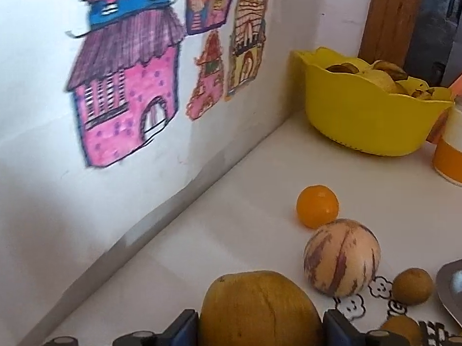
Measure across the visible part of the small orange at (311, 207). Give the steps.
Actual size: about 3.3 cm
Opposite edges: (297, 214), (335, 196)
Size in pixels = sqrt((335 - 297)^2 + (214 - 196)^2) = 42 px
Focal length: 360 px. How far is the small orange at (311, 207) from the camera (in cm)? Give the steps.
Depth = focal length * actual size / size in pixels = 360 * 3.3 / 42 = 28.3 cm
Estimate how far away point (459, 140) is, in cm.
39.7
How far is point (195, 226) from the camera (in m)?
0.25
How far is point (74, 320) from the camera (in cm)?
16.1
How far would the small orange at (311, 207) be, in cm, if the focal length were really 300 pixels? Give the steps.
Depth = focal length * actual size / size in pixels = 300 * 3.3 / 42 = 23.6 cm
